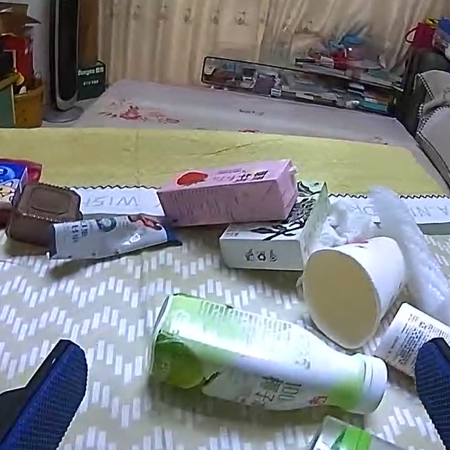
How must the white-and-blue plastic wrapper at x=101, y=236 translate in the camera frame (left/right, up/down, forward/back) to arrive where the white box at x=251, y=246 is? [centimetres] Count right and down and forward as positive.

(12.7, 0.8, 1.2)

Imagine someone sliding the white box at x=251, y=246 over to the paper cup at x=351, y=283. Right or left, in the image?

right

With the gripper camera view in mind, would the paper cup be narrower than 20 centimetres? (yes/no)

Yes.

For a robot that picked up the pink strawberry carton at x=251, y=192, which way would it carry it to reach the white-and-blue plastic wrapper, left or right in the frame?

left

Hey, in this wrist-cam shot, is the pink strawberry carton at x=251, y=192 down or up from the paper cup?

up

